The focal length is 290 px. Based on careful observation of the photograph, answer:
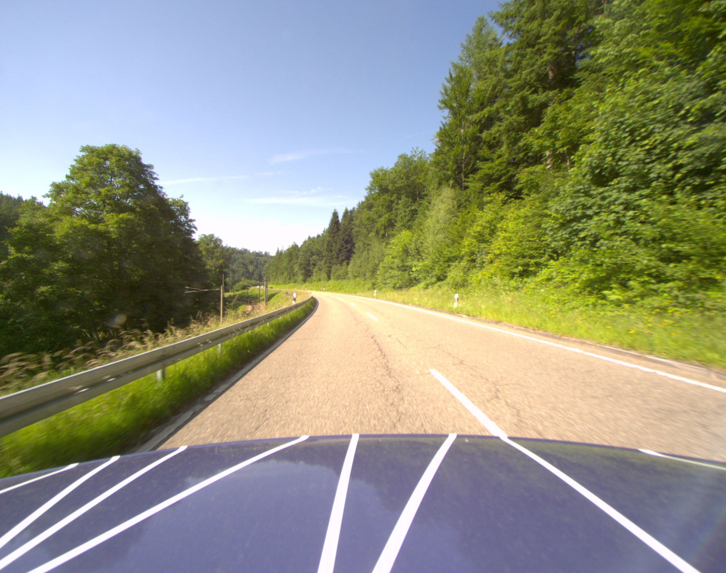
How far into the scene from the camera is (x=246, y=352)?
6.76 meters

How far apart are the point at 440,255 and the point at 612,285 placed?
17.1 meters

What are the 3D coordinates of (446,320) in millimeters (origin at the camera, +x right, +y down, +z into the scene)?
(3756, 1563, 13010)

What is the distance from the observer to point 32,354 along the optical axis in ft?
81.1

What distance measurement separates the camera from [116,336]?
33226mm

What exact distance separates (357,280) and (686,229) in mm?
58479

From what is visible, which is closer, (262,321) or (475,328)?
(262,321)

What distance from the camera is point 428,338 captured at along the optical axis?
29.4ft

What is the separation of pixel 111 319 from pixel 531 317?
1568 inches

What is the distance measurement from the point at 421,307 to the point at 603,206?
1134cm

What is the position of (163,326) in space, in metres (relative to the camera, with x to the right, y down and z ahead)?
(-26.41, 5.26, 37.18)

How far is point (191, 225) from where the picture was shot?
5576 cm

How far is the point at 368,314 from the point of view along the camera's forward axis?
16.9m

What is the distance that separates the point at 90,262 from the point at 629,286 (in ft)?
131

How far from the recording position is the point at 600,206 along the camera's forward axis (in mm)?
9617

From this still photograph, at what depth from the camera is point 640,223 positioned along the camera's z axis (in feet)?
29.0

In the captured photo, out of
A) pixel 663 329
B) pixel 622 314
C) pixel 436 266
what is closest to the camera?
pixel 663 329

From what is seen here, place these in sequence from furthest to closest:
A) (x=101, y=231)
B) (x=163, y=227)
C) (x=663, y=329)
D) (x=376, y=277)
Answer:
(x=376, y=277) → (x=163, y=227) → (x=101, y=231) → (x=663, y=329)

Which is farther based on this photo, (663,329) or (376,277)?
(376,277)

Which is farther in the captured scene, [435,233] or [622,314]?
[435,233]

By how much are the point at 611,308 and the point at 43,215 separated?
4408cm

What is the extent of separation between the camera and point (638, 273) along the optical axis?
8100 mm

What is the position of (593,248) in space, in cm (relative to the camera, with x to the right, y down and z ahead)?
(805, -134, 1026)
